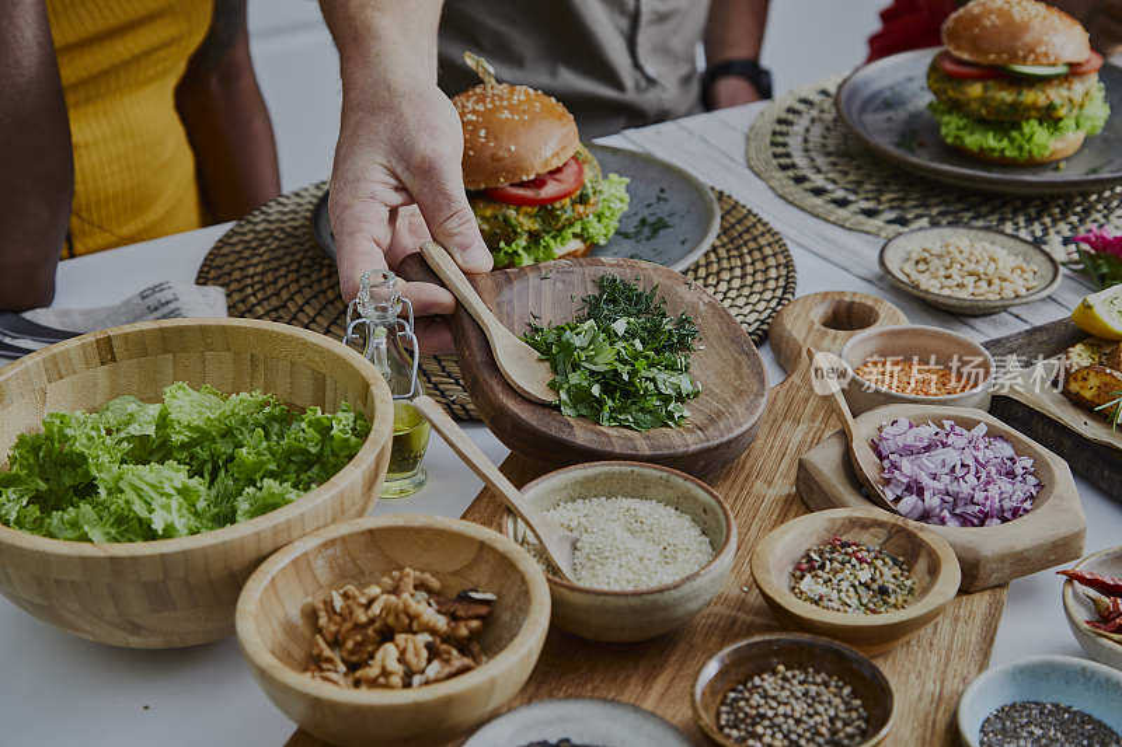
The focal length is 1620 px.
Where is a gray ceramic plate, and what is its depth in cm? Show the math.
Position in the image: (645, 223)
Edge pixels: (312, 220), (718, 209)
Size in pixels = √((718 − 312)² + (220 − 209)²) = 406 px
Physical size ≈ 27.7 cm
Depth = focal length × physical size ÷ size in pixels = 1620 × 27.7 ÷ 406 = 110.5 cm
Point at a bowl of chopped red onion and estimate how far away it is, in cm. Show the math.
Position in the image: (960, 487)
Edge pixels: (822, 442), (1086, 529)
Size in pixels = √((1086 − 822)² + (529 − 442)²) = 278 px
Physical size ≈ 13.7 cm
Depth = focal length × physical size ÷ size in pixels = 1620 × 13.7 ÷ 278 = 79.8 cm
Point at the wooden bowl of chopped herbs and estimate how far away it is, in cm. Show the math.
Position in the image: (617, 366)
Edge pixels: (410, 276), (763, 405)
Size in pixels = √((763 − 410)² + (405 − 276)²) = 376 px
Physical size ≈ 20.0 cm
Depth = focal length × physical size ÷ size in pixels = 1620 × 20.0 ÷ 376 = 86.2 cm
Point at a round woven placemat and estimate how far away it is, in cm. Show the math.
Position in the image: (310, 279)
Edge pixels: (197, 279), (794, 279)
Size in pixels = 794 − 197 = 597 px
Physical size ≈ 39.2 cm
Depth = focal length × physical size ÷ size in pixels = 1620 × 39.2 ÷ 597 = 106.4 cm
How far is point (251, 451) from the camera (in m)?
0.754
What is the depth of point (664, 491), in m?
0.779
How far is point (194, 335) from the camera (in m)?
0.810
